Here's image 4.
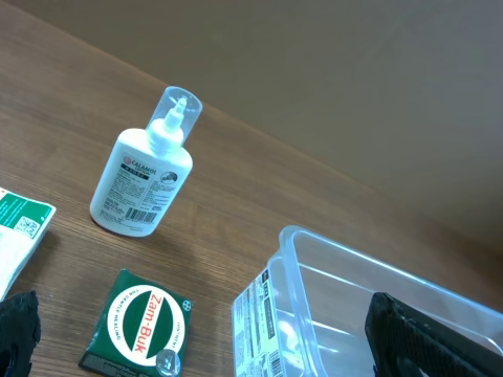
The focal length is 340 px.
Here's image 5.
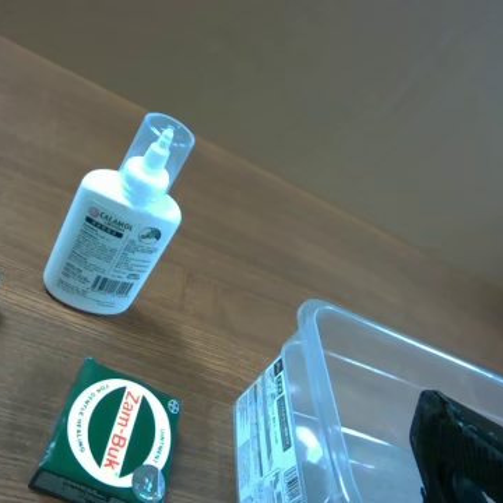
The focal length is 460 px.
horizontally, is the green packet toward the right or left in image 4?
left
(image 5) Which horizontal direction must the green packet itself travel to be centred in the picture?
right
